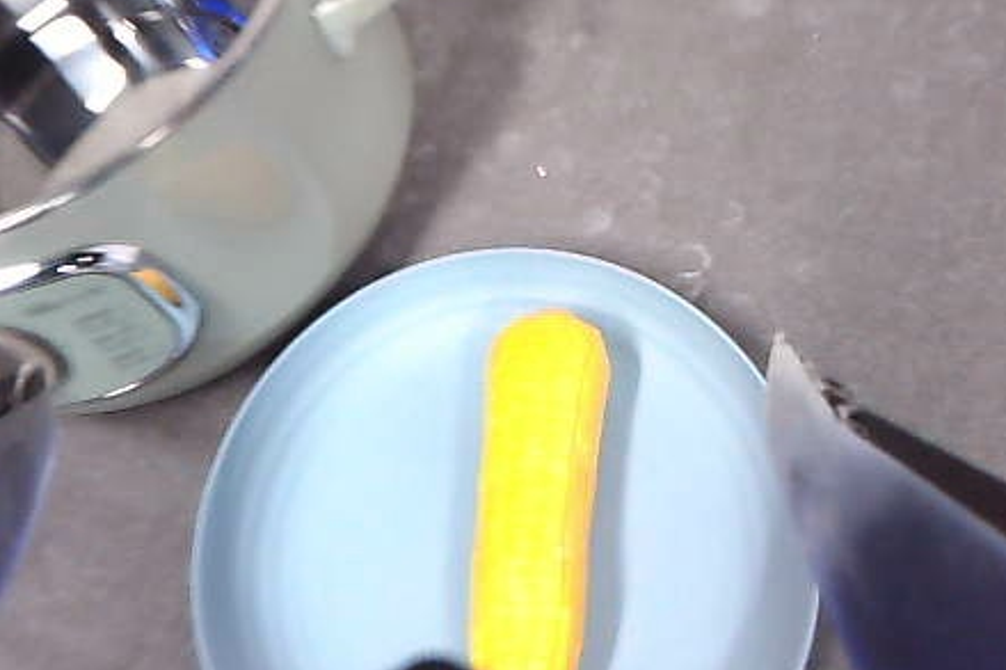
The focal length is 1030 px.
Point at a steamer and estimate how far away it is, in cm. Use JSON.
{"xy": [243, 186], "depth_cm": 33.3}
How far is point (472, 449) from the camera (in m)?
0.361
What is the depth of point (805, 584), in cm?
29.8
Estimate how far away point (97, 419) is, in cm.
41.6
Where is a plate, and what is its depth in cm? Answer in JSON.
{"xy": [332, 531], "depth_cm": 35.8}
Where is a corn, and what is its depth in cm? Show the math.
Pixel: (538, 506)
Opposite edges: (476, 521), (590, 532)
Size in pixels = √((590 - 476)² + (532 - 521)²) = 115 px
Actual size ≈ 3.5 cm
Depth = focal length × actual size / size in pixels = 1030 × 3.5 / 115 = 31.3 cm
